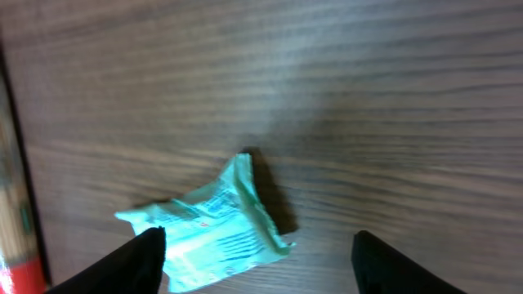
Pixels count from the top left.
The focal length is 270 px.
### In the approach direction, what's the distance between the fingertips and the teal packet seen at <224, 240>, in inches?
Roughly 2.5 in.

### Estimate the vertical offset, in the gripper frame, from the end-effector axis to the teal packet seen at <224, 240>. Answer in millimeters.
Down 59 mm.

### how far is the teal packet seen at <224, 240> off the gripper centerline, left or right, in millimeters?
Left 23 mm.

